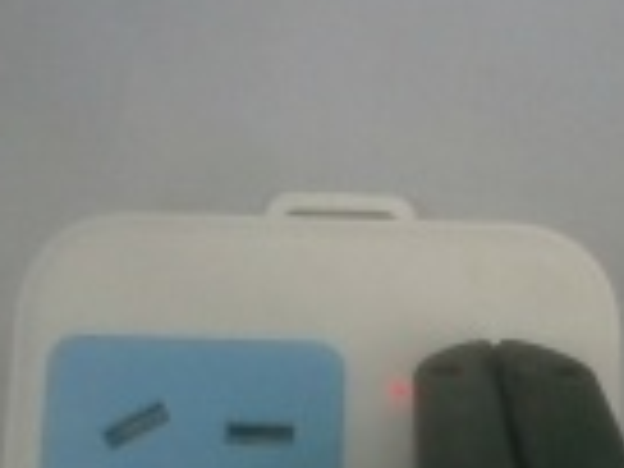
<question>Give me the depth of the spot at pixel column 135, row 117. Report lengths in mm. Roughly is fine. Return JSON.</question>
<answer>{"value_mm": 155}</answer>
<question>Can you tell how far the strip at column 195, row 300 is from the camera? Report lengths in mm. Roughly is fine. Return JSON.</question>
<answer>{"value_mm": 118}</answer>
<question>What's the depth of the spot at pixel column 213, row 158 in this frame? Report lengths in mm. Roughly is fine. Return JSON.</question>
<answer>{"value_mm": 152}</answer>
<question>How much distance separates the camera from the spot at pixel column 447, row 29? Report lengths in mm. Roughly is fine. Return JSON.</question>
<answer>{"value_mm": 152}</answer>
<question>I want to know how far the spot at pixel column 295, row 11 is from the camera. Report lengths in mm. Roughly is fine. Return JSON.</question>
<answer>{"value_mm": 156}</answer>
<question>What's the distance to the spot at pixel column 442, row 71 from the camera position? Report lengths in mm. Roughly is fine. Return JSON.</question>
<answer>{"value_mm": 151}</answer>
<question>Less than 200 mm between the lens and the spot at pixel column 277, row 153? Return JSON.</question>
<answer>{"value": true}</answer>
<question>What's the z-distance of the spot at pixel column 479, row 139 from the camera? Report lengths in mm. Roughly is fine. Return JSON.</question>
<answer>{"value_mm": 148}</answer>
